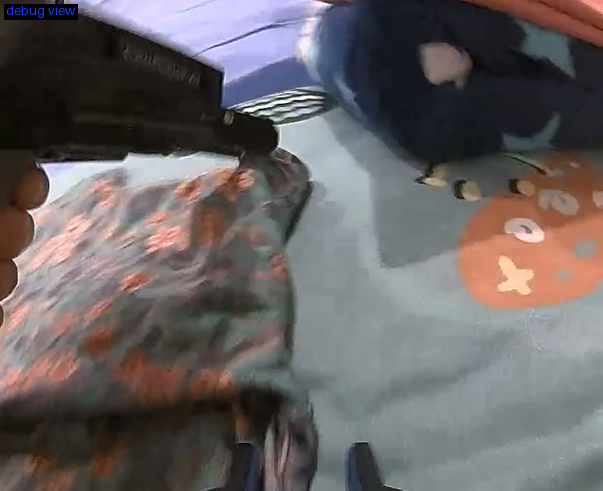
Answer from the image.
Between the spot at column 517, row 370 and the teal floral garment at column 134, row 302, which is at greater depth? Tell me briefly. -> It would be the teal floral garment at column 134, row 302.
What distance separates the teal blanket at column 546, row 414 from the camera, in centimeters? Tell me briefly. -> Close to 10.7 cm.
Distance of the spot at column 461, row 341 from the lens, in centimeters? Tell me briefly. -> Close to 13.7 cm.
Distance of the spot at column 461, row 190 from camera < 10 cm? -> no
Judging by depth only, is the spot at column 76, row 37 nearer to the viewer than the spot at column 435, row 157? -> yes
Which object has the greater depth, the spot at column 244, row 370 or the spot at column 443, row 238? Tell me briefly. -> I'd go with the spot at column 443, row 238.
